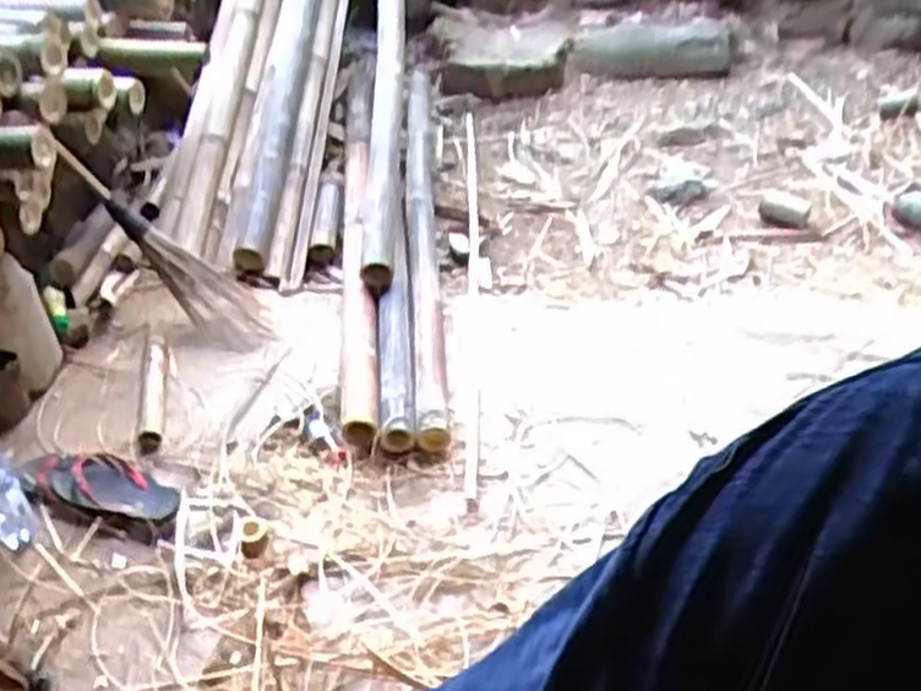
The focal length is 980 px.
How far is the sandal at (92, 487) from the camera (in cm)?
182.6
